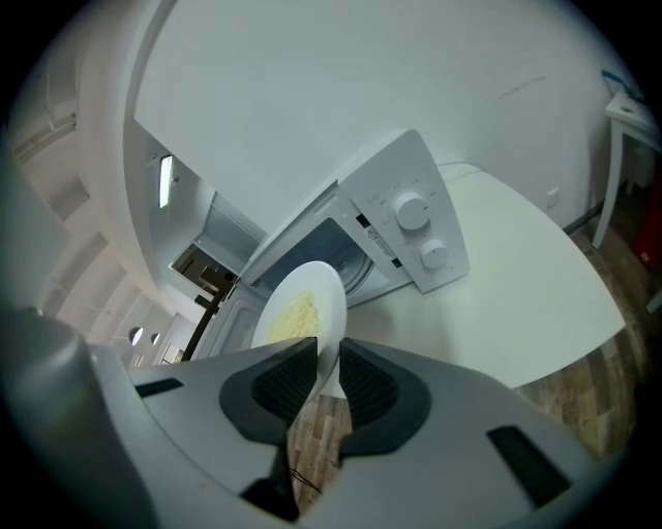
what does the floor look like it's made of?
It looks like wood or wood-effect planks.

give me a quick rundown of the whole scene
A gripper is holding a white plate of pale yellow food in front of an open white microwave. The microwave sits on a white table against a plain white wall. There's a wood-look floor below and another small white table or stool off to the right.

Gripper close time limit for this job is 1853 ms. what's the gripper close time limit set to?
1853 ms

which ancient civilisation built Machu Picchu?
Machu Picchu was built by the Inca.

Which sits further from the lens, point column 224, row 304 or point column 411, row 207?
point column 224, row 304

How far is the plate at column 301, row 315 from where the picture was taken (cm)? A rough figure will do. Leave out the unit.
15

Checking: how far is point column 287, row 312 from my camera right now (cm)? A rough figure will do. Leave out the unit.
16

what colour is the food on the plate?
It's pale yellow.

